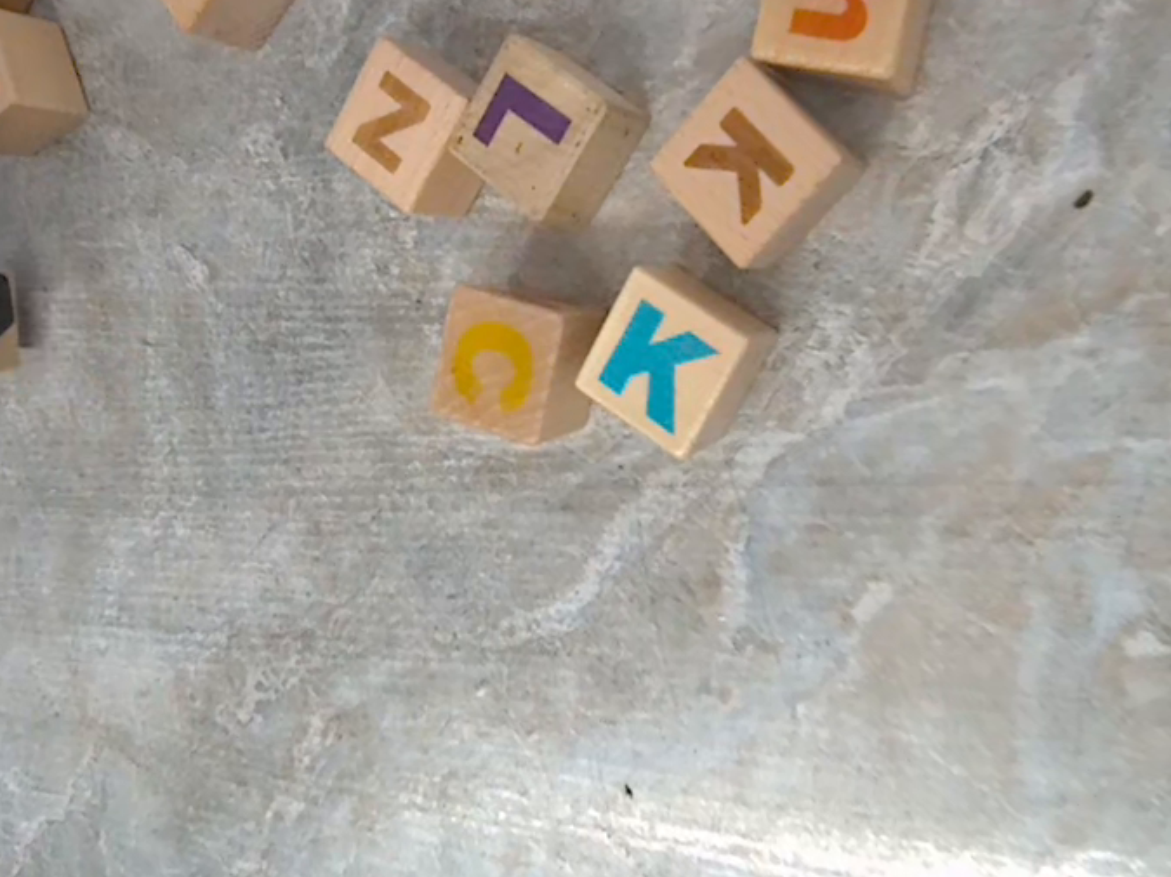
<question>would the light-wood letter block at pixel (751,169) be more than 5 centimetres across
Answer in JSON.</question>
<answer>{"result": false}</answer>
